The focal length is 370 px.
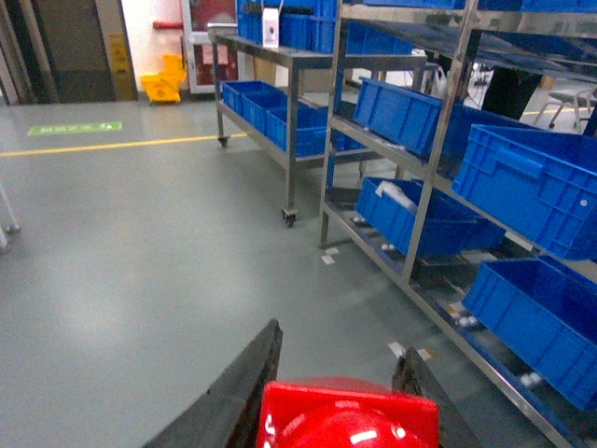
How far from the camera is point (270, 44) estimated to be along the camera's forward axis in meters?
2.13

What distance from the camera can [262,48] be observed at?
2018mm

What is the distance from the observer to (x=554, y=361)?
0.98 metres

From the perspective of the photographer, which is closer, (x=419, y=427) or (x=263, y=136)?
(x=419, y=427)

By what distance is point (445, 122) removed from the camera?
100.6 cm

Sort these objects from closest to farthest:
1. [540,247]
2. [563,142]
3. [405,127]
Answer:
1. [540,247]
2. [563,142]
3. [405,127]

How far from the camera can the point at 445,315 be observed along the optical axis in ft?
3.85

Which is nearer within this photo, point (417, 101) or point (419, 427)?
point (419, 427)

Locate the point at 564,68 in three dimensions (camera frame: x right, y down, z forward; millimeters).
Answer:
(791, -503, 1131)

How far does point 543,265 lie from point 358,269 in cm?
76.2

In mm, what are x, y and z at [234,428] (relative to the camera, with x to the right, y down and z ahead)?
(-12, 33, 63)

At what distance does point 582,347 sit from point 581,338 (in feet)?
0.07

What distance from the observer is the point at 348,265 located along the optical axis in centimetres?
180.8

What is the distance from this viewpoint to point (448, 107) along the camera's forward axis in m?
0.99

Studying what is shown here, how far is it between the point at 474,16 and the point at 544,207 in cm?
50.0

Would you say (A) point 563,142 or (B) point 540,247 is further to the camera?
(A) point 563,142

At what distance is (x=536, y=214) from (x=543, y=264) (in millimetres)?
683

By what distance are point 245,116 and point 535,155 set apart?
207.3cm

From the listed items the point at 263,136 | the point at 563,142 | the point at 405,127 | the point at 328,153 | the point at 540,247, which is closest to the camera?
the point at 540,247

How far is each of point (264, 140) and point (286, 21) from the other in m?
0.69

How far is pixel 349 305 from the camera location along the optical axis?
5.166 feet

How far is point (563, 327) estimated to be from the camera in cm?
95.2

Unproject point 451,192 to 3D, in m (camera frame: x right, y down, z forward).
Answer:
(0.405, -0.113, 1.035)
